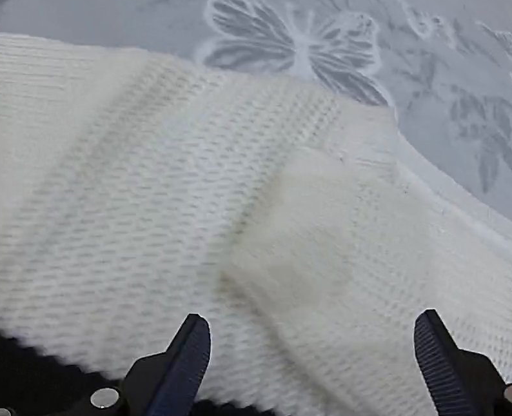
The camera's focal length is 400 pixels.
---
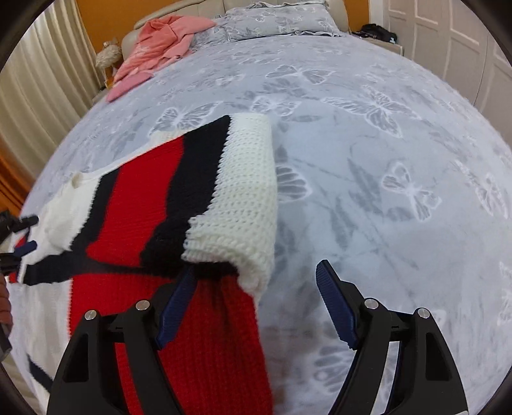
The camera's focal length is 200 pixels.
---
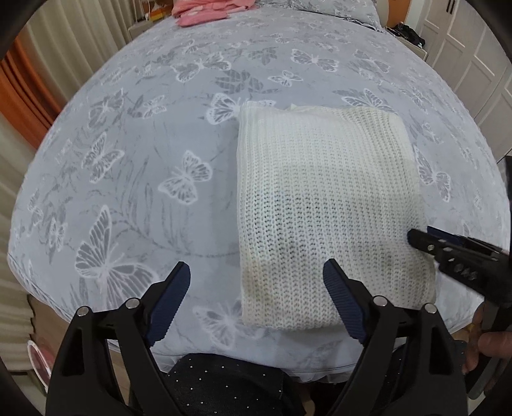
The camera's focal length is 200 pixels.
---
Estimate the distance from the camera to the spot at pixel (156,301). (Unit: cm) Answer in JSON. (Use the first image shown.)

{"answer_cm": 14.6}

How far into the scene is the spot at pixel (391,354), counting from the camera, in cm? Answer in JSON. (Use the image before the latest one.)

{"answer_cm": 8.7}

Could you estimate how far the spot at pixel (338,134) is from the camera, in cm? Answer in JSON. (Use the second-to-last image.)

{"answer_cm": 20.7}

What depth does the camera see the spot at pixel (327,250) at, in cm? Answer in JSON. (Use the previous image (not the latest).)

{"answer_cm": 13.8}

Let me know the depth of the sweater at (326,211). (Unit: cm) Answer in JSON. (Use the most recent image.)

{"answer_cm": 17.0}

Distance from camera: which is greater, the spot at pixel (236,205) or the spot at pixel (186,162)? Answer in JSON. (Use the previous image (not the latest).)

{"answer": "spot at pixel (186,162)"}

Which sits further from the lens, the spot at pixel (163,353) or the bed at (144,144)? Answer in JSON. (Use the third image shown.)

{"answer": "bed at (144,144)"}

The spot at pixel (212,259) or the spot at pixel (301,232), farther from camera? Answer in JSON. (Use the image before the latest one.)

{"answer": "spot at pixel (301,232)"}

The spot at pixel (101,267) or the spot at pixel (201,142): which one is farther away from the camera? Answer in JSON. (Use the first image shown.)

{"answer": "spot at pixel (201,142)"}

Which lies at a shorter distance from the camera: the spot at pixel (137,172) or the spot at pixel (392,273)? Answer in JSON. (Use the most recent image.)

{"answer": "spot at pixel (392,273)"}

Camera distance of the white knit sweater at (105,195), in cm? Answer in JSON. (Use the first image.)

{"answer_cm": 16.0}

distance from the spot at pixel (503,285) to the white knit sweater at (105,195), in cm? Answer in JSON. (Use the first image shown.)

{"answer_cm": 21.4}

